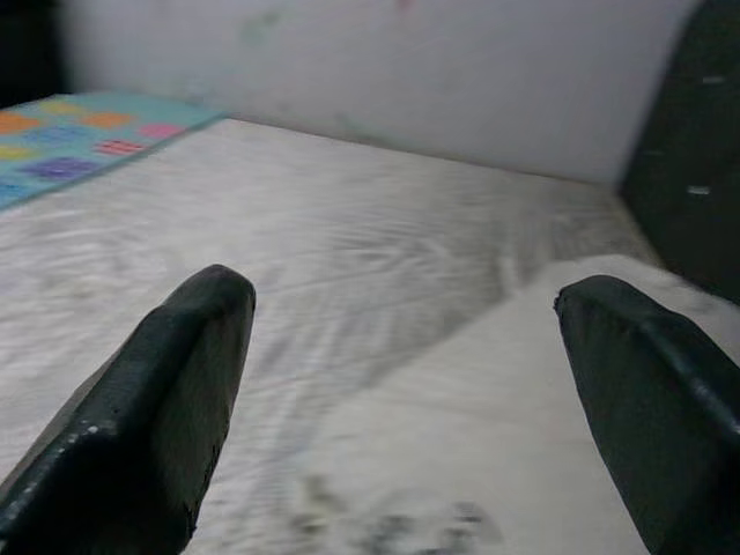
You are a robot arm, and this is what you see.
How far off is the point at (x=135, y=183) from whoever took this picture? 1.025 m
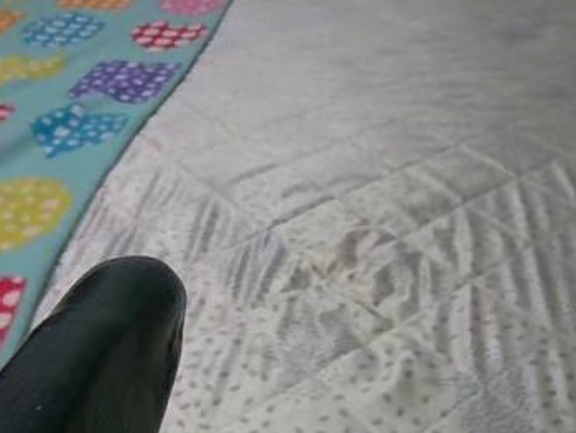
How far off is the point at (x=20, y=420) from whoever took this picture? 0.064 m
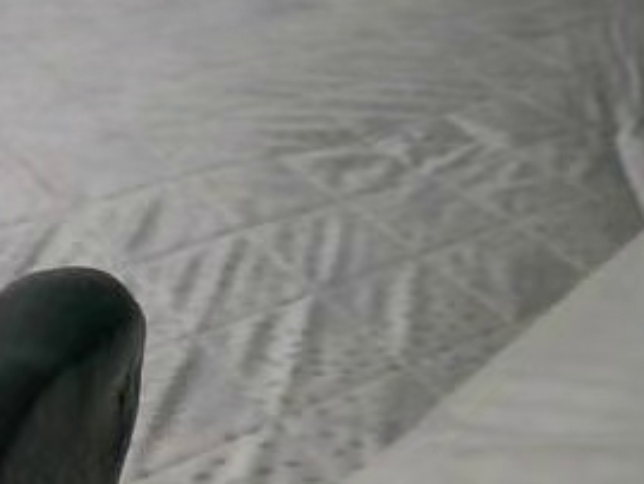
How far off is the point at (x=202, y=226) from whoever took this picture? 0.762 m
